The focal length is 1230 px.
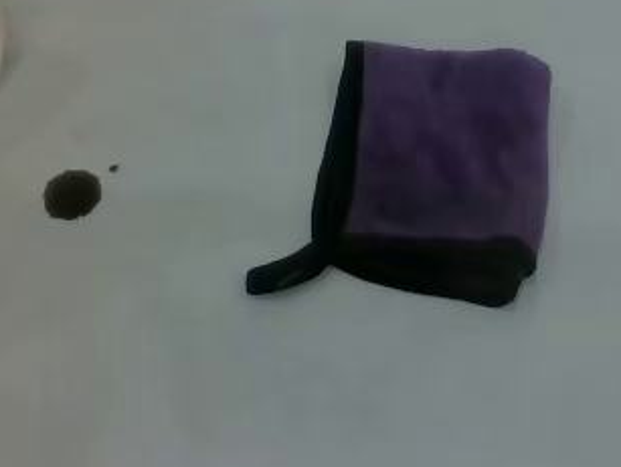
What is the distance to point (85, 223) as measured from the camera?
1.884ft

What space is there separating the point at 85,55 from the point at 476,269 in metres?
0.232

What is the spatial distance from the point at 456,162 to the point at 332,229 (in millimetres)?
63

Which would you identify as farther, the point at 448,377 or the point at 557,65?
the point at 557,65

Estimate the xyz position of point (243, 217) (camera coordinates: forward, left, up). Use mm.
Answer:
(569, 31, 7)

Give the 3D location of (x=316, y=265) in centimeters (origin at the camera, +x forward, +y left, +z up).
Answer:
(54.5, -0.3, -1.4)

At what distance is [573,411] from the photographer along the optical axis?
50.3 centimetres

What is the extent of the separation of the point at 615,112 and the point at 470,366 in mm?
153

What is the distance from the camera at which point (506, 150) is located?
551 mm

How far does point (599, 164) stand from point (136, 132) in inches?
8.67

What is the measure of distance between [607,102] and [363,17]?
0.131m

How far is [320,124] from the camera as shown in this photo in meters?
0.593

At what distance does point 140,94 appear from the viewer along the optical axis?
612 millimetres

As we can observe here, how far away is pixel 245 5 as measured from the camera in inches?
25.08

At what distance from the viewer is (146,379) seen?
1.737 feet

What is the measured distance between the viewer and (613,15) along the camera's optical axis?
2.011ft

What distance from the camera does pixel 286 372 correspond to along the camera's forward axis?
524 mm

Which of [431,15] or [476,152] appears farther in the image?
[431,15]

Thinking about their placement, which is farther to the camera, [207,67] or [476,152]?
[207,67]

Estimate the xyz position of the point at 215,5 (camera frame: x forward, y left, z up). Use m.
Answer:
(0.639, 0.048, 0.116)

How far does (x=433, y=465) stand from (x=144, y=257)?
0.537 ft
